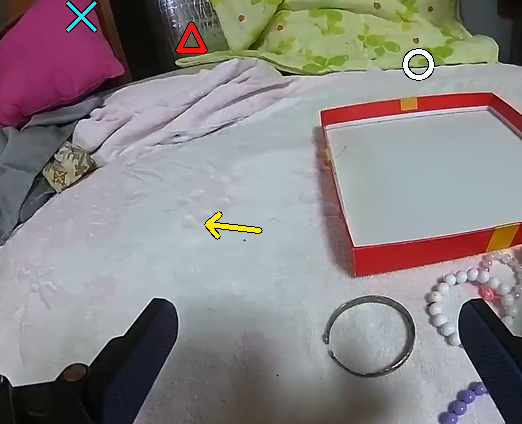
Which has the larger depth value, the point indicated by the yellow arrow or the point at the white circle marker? The point at the white circle marker, by depth.
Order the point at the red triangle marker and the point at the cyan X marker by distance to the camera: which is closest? The point at the cyan X marker is closer.
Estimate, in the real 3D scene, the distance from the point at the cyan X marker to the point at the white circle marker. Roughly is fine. About 85 cm apart.
